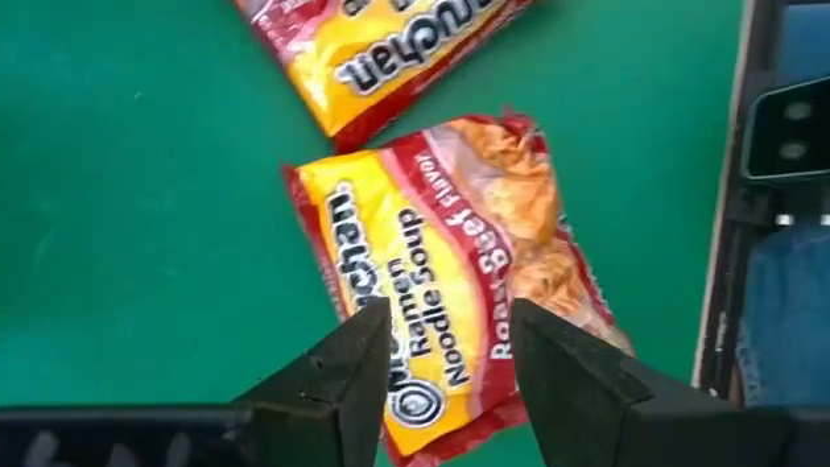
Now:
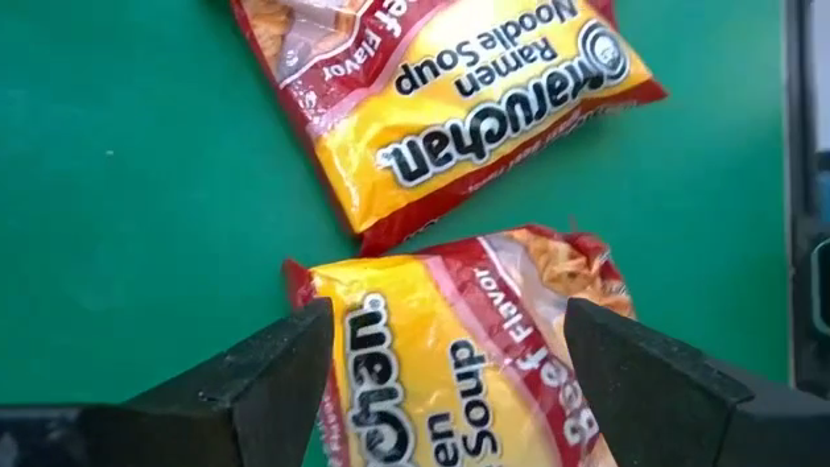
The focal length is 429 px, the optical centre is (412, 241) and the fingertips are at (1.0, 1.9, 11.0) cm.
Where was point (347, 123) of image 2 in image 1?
[309, 47]
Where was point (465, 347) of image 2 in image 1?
[408, 213]
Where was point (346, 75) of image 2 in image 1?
[301, 6]
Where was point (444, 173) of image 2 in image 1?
[392, 80]
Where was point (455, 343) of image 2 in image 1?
[402, 211]
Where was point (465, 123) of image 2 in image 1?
[402, 35]
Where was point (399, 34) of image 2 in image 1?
out of view
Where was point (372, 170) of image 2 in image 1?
[333, 86]
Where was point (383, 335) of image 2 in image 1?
[352, 210]
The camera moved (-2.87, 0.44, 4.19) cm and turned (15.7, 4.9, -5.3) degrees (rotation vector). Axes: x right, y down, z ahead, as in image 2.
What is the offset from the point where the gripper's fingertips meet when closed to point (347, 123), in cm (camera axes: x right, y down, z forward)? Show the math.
Same point in image 1: (309, 47)
Lens distortion: small
Without the rotation = (309, 47) rotated by (-15.7, -4.9, 5.3) degrees = (292, 164)
Parallax in x = 292 - 347 = -55 px
Pixels from centre = 292 - 412 = -120 px
Depth = (focal length · move right - pixels from centre · move ahead) / parallax = (429 · (-2.87) - (-120) · 4.19) / (-55) = (-1231.23 - (-502.8)) / (-55) = -728.43 / (-55) = 13.2 cm
Right of the camera = (x - centre x) · depth / focal length = (347 - 412) · 13.2 / 429 = -2.0 cm
Down from the camera = (y - centre y) · depth / focal length = (123 - 241) · 13.2 / 429 = -3.6 cm
From the fingertips = (right, down, depth) - fingertips = (-2.0, -3.6, 13.2) - (1.0, 1.9, 11.0) = (-3.0, -5.5, 2.2) cm
Would the fingertips close on that exact spot? no
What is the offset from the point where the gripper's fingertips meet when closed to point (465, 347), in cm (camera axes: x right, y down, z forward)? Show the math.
Same point in image 1: (408, 213)
Lens distortion: small
Without the rotation = (408, 213) rotated by (-15.7, -4.9, 5.3) degrees = (368, 330)
Parallax in x = 368 - 465 = -97 px
Pixels from centre = 368 - 412 = -44 px
Depth = (focal length · move right - pixels from centre · move ahead) / parallax = (429 · (-2.87) - (-44) · 4.19) / (-97) = (-1231.23 - (-184.36)) / (-97) = -1046.87 / (-97) = 10.8 cm
Right of the camera = (x - centre x) · depth / focal length = (465 - 412) · 10.8 / 429 = 1.3 cm
Down from the camera = (y - centre y) · depth / focal length = (347 - 241) · 10.8 / 429 = 2.7 cm
From the fingertips = (right, down, depth) - fingertips = (1.3, 2.7, 10.8) - (1.0, 1.9, 11.0) = (0.3, 0.8, -0.2) cm
Would the fingertips close on that exact spot? yes
